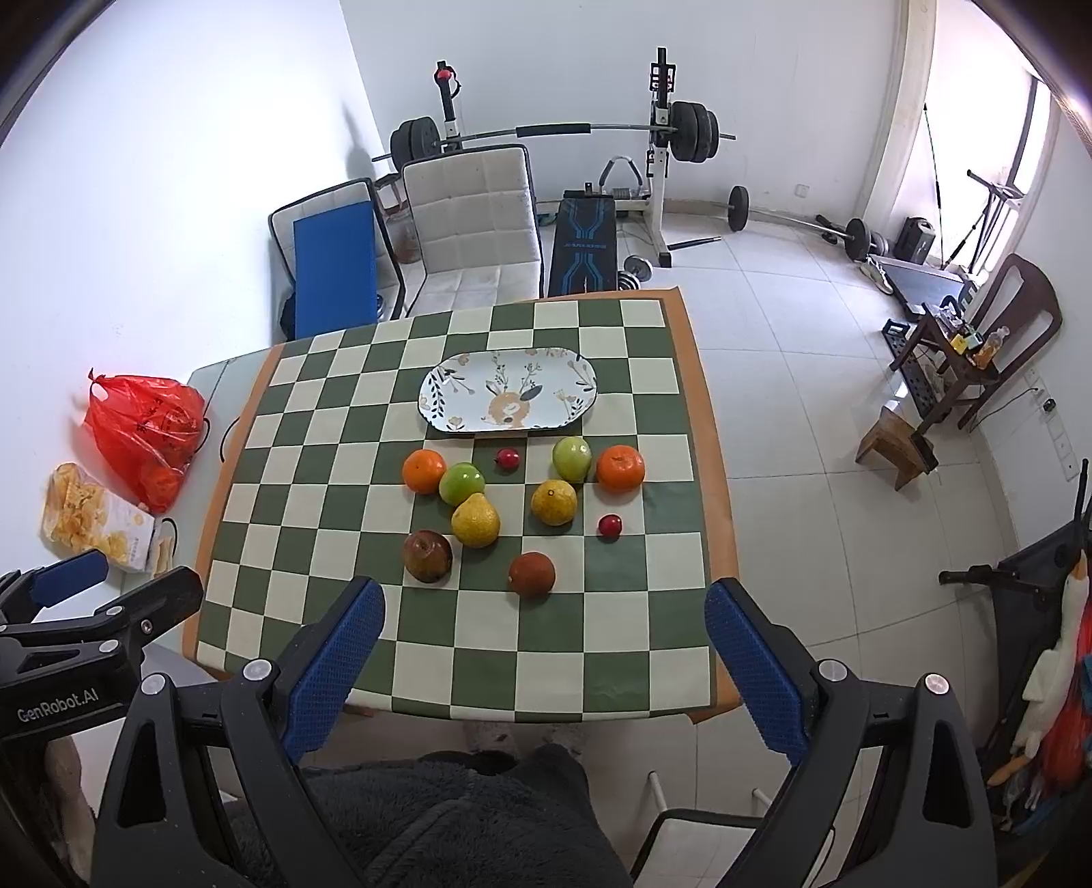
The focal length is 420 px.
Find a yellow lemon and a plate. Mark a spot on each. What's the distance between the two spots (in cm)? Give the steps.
Yellow lemon: at (555, 497), depth ≈ 52.7 cm
Plate: at (506, 390), depth ≈ 65.8 cm
Offset across the image ≈ 17.4 cm
Depth offset = 65.8 - 52.7 = 13.1 cm
Total distance = sqrt(offset across the image^2 + depth offset^2) = sqrt(17.4^2 + 13.1^2) = 21.8 cm
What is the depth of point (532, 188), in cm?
110.2
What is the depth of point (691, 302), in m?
1.75
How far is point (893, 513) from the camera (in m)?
1.19
